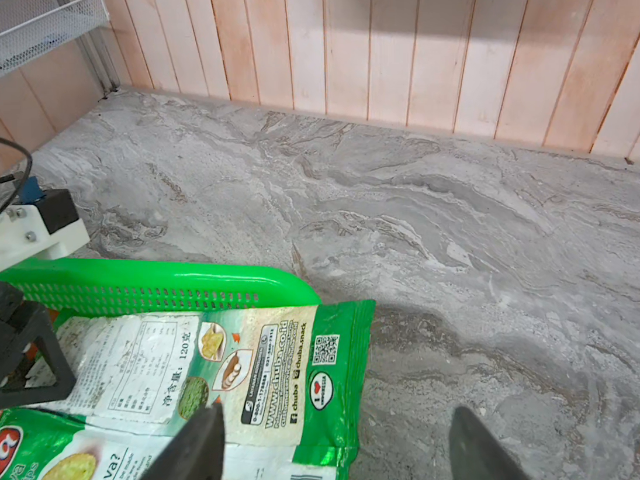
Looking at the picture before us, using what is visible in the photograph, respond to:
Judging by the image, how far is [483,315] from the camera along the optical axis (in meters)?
0.403

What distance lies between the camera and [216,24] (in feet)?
2.178

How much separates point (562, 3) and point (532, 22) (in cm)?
3.9

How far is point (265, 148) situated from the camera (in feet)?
2.049

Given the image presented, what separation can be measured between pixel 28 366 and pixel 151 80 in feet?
2.089

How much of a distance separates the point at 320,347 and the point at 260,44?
543 millimetres

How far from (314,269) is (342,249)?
0.140 feet

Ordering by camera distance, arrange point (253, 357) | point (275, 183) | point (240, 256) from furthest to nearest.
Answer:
point (275, 183) → point (240, 256) → point (253, 357)

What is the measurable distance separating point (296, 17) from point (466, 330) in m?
0.501

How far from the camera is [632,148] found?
0.549 m

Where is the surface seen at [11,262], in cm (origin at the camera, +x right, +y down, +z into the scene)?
(-21.3, 1.3, 28.4)

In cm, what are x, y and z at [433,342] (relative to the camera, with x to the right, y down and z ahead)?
(11.3, 9.2, 39.1)

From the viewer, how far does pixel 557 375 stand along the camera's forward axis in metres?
0.360

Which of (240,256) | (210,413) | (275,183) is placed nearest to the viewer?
(210,413)

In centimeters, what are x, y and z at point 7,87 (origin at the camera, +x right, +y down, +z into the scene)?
(-51.0, -23.5, 64.5)

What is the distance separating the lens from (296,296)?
324 millimetres

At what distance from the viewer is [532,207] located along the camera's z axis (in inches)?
19.29

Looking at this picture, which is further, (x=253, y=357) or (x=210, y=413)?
(x=253, y=357)

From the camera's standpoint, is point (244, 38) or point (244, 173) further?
point (244, 38)

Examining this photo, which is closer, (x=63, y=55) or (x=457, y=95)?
(x=457, y=95)

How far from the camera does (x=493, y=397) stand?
354 millimetres

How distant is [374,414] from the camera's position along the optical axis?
0.356 meters

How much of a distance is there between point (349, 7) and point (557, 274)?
44.5 cm
